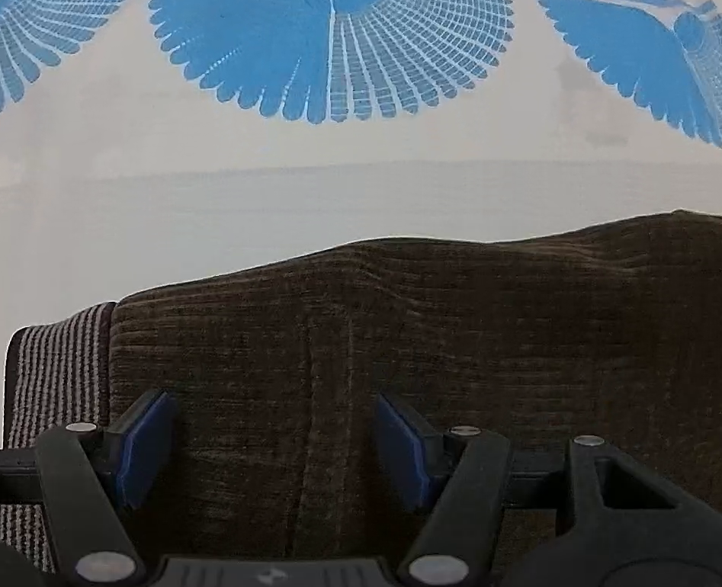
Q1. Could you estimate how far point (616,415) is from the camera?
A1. 0.242 m.

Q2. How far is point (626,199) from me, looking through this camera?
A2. 0.322 m.

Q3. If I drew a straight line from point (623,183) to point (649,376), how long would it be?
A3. 0.136 m.

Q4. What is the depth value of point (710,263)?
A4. 0.251 m.

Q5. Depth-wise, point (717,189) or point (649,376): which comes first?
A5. Point (649,376).

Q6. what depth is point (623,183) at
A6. 0.327 m.

